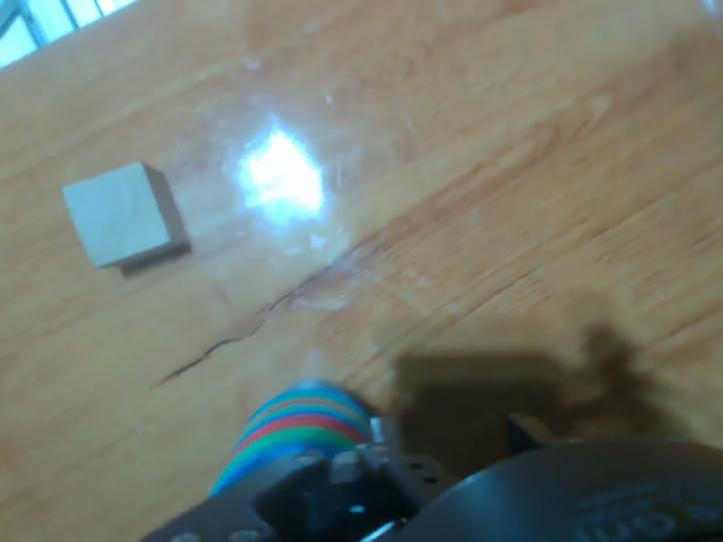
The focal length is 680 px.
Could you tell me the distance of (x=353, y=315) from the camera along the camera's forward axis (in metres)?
0.441

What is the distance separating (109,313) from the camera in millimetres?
434

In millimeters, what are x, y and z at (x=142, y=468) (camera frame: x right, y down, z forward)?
(-142, 129, 439)

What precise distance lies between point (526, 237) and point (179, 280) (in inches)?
8.88

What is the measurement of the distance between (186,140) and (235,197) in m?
0.048

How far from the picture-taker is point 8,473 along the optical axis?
0.435 meters

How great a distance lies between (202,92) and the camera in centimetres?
43.3

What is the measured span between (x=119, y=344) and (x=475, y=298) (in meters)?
0.232

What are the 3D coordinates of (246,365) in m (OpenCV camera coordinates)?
(-0.075, 0.061, 0.439)

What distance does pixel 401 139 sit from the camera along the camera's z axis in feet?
1.440

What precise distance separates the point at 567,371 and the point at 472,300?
0.253 ft

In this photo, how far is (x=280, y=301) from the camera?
43.9cm

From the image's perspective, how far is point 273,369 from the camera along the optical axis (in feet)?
1.444

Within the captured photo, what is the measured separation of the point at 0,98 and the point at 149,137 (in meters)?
0.097

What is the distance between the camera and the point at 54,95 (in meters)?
0.429

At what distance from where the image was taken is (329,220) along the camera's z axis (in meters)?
0.439

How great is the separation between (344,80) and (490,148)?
10.3cm

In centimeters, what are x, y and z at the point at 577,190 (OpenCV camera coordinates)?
(13.9, -5.2, 44.5)
